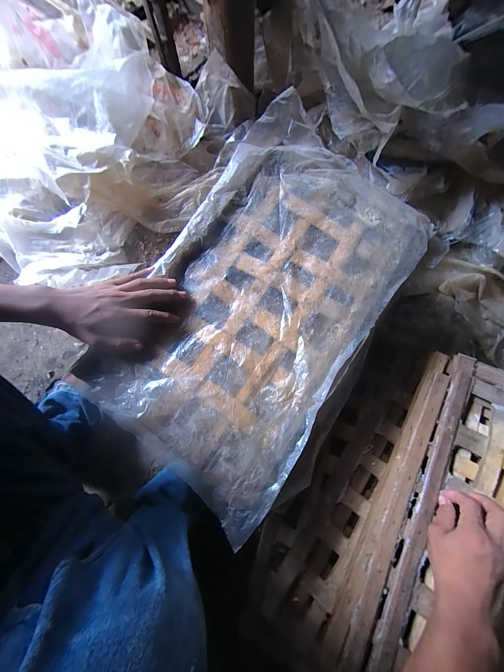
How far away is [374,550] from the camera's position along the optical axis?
0.341 metres

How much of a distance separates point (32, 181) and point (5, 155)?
6.5cm

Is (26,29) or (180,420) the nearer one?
(180,420)

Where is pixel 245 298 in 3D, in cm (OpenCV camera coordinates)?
(-1.1, -6.4, 36.3)

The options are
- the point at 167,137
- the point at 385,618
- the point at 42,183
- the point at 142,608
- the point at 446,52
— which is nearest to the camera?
the point at 142,608

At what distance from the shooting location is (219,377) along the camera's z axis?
0.332 metres

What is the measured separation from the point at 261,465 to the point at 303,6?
102.1 cm

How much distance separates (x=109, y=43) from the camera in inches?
23.20

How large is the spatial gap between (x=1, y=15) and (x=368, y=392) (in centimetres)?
119.8

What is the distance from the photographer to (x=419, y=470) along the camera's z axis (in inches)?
14.31

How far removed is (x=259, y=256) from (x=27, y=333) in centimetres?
63.7

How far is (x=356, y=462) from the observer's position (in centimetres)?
40.1

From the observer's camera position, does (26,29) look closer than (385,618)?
No

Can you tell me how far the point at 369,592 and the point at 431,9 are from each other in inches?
50.34

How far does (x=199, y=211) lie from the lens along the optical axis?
0.377m

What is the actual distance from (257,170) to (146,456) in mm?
652

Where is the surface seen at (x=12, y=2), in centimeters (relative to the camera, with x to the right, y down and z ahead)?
(-54.3, -75.4, 48.1)

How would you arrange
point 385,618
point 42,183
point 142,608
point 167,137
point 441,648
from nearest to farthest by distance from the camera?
1. point 142,608
2. point 441,648
3. point 385,618
4. point 42,183
5. point 167,137

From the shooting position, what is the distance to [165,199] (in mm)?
612

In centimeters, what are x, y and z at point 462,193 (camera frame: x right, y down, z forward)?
(51.3, -34.6, 51.7)

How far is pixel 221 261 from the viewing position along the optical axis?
1.213 ft

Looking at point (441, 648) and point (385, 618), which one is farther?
point (385, 618)

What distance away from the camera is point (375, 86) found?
42.7 centimetres
